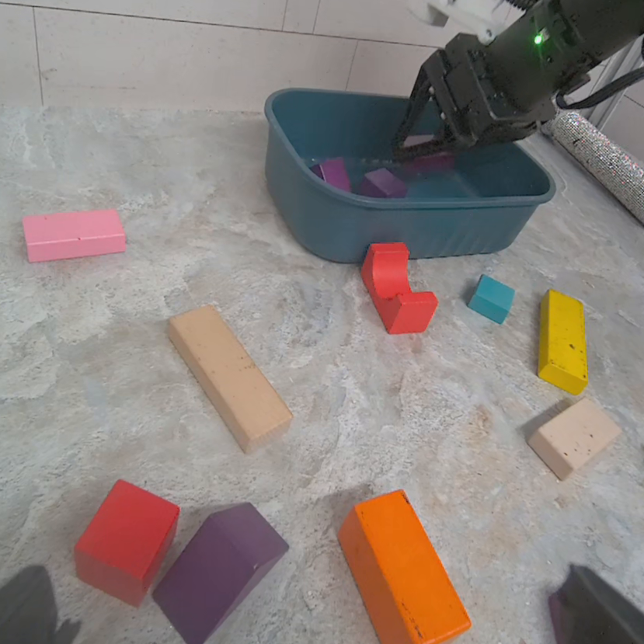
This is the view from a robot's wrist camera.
Work out how far the purple brick @ column 234, row 548 is from the camera's viewpoint. (in cm) Tell me briefly.
Answer: Somewhere near 21.3 cm.
will need to grip the purple brick @ column 234, row 548, how wide is it
(in cm) Tell me briefly.
Answer: About 3.0 cm.
Out of the yellow block @ column 560, row 335 and the orange block @ column 410, row 597, which is closer in? Answer in a sentence.
Answer: The closer one is the orange block.
If you measured straight from the purple brick @ column 234, row 548 to the yellow block @ column 560, row 335 with a ruler, what would you get in cm? Tell me briefly.
Answer: Just about 27.8 cm.
